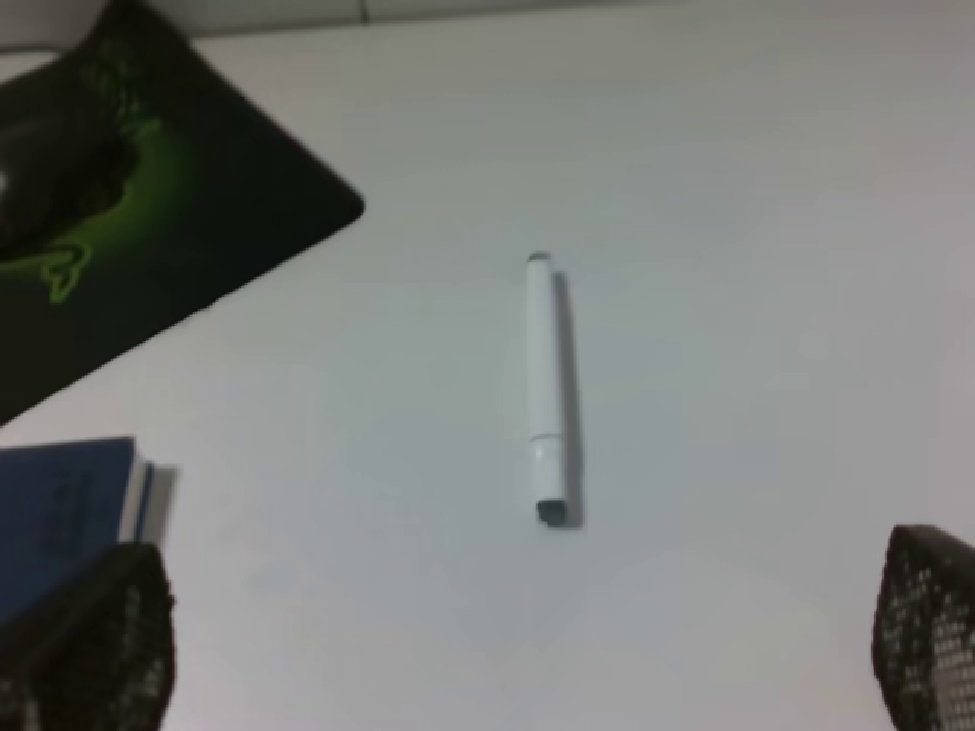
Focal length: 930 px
The slim white pen at 546,418 sits 11.9 inches from the gripper's fingertips.
